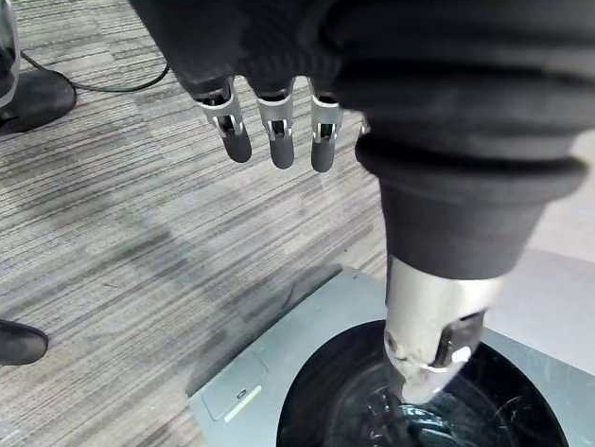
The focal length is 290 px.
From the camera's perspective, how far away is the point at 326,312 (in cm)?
74.8

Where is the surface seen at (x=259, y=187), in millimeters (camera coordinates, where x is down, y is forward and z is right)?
(-82, 649, -87)

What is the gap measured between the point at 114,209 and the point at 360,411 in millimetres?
552

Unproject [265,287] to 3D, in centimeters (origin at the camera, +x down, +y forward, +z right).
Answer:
(16.0, 70.9, -8.2)

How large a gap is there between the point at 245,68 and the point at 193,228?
1.823ft

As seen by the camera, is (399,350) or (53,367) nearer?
(399,350)

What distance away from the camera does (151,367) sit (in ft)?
1.909

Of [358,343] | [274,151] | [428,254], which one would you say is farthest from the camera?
[358,343]

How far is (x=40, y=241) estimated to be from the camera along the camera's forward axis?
0.459 metres

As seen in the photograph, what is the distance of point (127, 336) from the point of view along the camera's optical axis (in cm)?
55.1

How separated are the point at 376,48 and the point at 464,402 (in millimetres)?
573

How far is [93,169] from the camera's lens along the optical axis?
18.92 inches

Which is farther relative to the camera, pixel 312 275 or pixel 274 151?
pixel 312 275

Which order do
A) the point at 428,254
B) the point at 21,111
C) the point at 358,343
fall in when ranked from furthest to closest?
1. the point at 358,343
2. the point at 21,111
3. the point at 428,254

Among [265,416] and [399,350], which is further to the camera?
[265,416]

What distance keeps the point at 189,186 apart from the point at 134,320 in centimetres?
28.0

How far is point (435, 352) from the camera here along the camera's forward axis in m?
0.071

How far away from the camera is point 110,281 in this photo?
52.1cm

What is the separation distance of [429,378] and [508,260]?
40mm

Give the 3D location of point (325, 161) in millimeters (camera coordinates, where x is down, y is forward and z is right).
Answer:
(-39, 179, 17)

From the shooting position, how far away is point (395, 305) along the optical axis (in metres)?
0.072

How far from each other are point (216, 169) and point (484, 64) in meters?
0.586

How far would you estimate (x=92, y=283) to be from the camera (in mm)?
507
